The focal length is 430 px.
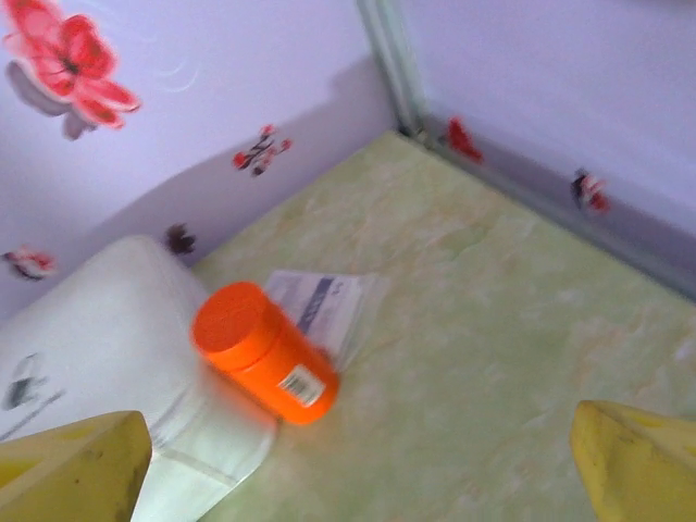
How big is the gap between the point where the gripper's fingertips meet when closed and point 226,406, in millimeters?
194

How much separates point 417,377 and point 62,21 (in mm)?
404

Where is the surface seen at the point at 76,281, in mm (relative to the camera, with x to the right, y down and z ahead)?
(-236, 17, 360)

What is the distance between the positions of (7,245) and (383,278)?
37.0 cm

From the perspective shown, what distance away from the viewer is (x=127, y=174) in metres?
0.429

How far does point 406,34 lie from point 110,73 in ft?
0.974

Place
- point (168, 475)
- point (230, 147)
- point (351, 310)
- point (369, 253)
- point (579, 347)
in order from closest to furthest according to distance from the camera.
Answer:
point (168, 475), point (579, 347), point (351, 310), point (369, 253), point (230, 147)

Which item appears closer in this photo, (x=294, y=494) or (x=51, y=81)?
(x=294, y=494)

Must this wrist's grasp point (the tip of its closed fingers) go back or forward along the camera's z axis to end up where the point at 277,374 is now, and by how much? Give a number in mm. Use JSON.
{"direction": "forward", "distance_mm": 163}

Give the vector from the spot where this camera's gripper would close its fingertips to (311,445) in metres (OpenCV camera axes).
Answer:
(-0.029, 0.091, 0.200)

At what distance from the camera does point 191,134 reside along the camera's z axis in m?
0.437

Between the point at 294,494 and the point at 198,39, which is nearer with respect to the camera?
the point at 294,494

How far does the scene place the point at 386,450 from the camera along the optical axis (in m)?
0.272

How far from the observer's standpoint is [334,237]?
1.393 feet

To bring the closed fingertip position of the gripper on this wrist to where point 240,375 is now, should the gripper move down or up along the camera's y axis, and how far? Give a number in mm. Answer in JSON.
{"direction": "down", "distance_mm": 30}

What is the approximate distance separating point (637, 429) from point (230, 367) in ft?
0.680

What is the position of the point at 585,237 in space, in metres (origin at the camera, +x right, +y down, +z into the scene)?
(0.189, -0.019, 0.340)

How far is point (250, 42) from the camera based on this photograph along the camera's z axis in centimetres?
41.9

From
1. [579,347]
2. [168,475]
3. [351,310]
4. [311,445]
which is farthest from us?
[351,310]

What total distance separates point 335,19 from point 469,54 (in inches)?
5.98

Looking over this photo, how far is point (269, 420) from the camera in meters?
0.300

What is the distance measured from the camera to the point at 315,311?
13.44 inches

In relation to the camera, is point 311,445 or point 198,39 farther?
point 198,39

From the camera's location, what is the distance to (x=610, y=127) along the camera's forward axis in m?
0.300

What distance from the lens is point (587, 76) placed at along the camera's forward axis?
29.1cm

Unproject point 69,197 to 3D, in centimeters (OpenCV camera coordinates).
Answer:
(-27.9, -6.4, 41.5)

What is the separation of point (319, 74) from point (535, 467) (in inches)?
16.49
